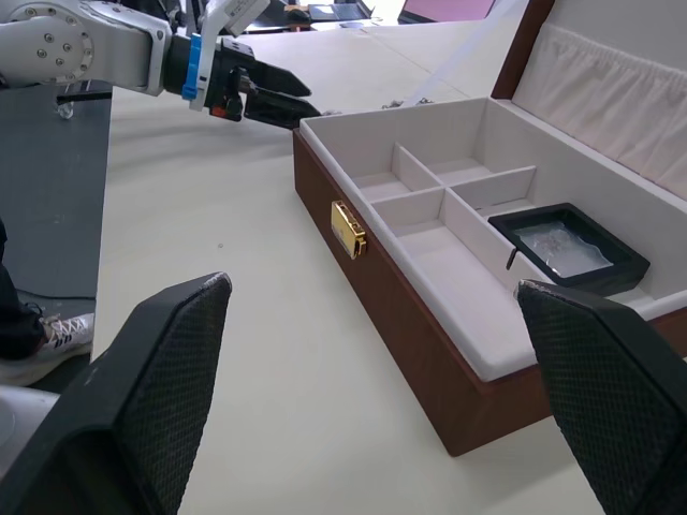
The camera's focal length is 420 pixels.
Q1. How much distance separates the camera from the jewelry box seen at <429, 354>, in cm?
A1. 17.6

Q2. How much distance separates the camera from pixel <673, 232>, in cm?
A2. 22.4

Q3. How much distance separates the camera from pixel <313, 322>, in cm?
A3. 23.1

